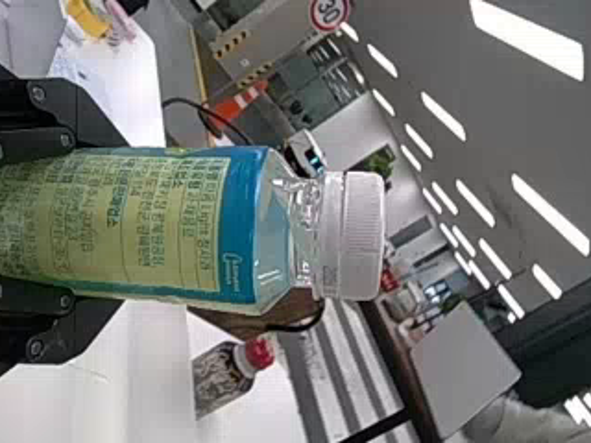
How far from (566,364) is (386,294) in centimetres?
68.8

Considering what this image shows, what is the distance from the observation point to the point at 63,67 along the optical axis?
0.89 meters

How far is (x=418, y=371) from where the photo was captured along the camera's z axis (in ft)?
3.77

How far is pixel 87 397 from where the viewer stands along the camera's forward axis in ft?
1.26

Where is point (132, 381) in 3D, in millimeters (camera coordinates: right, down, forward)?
(-182, 178, 443)

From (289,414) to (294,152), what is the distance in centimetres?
607.0

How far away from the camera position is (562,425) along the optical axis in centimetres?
113.2

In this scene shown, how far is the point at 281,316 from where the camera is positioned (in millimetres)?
1413

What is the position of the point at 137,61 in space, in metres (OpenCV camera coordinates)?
(-0.545, -0.552, 1.373)

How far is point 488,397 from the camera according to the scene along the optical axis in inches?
35.38

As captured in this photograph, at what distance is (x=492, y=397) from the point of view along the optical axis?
0.89 m

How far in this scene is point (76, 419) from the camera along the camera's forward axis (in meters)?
0.36

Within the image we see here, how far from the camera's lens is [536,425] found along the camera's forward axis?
1140 millimetres

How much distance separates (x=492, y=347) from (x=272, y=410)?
60.9cm

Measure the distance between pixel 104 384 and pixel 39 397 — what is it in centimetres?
7.0

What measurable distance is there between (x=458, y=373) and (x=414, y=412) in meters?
0.15

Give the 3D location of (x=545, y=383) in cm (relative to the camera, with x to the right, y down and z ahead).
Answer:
(91.8, 59.4, 144.9)

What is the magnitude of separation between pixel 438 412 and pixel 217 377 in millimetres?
770
